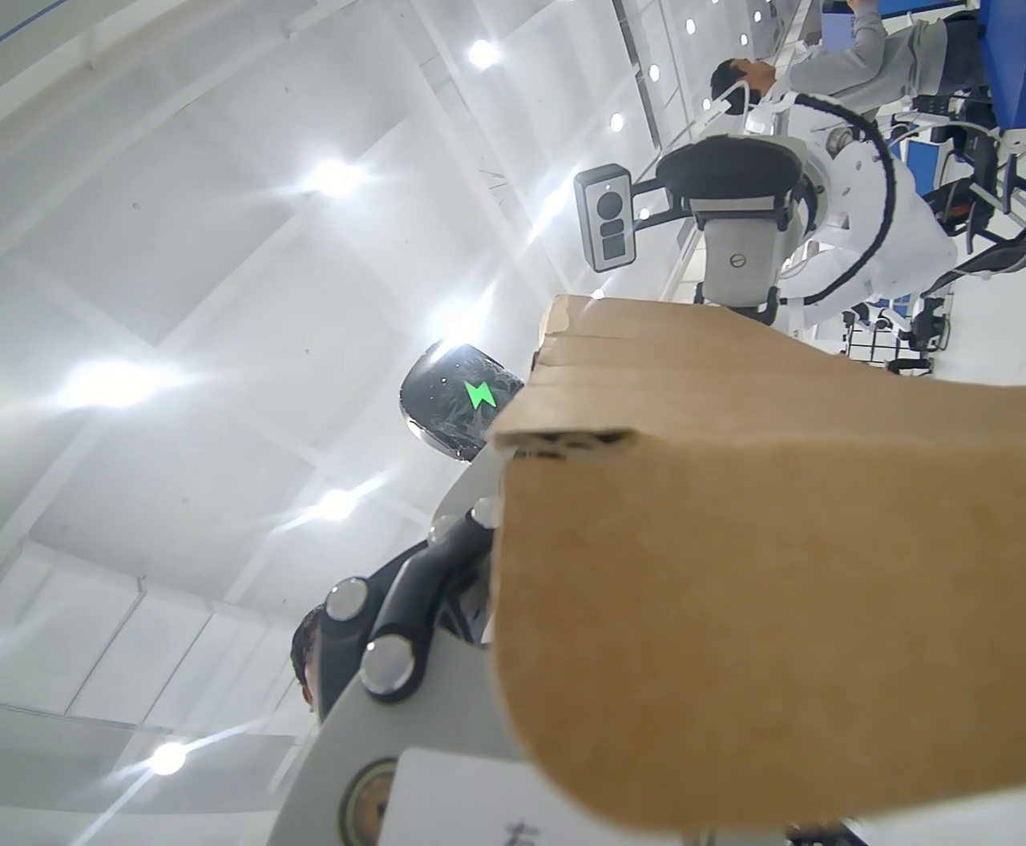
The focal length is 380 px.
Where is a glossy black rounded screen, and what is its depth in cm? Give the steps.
Pixel: (433, 408)
Edge pixels: (424, 442), (482, 352)
Size in pixels = √((482 - 424)² + (442 - 352)²) = 107 px
Real size ≈ 16.3 cm
Depth = focal length · real size / size in pixels = 380 · 16.3 / 107 = 57.9 cm
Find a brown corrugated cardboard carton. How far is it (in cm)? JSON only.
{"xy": [721, 575], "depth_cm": 5.1}
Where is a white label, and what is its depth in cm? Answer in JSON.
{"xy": [449, 801], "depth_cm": 4.3}
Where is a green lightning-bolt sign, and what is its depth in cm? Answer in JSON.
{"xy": [478, 396], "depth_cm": 55.7}
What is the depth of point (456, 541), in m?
0.08
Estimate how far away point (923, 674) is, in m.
0.04
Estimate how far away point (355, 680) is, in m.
0.06
